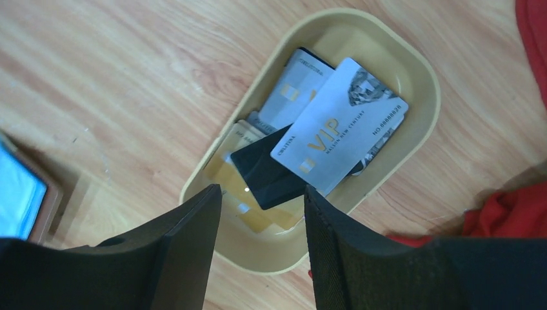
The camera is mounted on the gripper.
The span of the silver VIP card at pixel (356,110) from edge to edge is 0.05 metres.
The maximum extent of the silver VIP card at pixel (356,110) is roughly 0.08 metres.
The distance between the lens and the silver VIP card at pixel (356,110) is 0.19 metres.
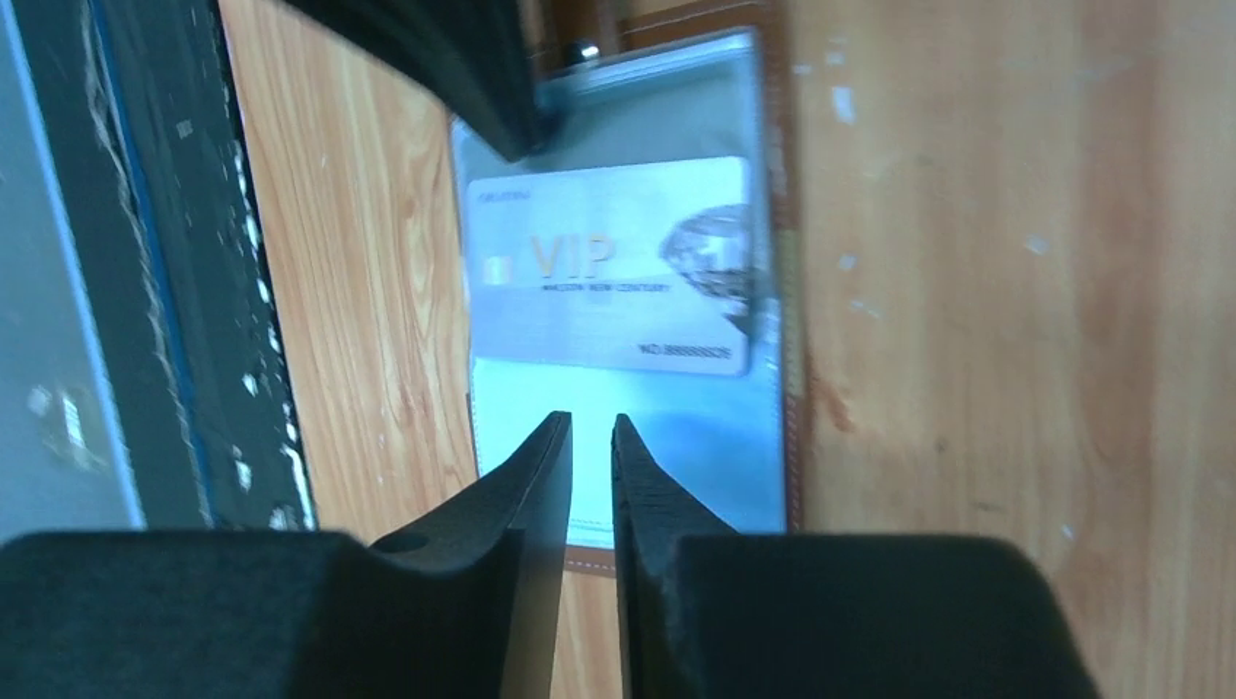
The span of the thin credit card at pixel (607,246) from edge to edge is 0.05 metres.
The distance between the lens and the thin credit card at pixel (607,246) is 0.17 metres.
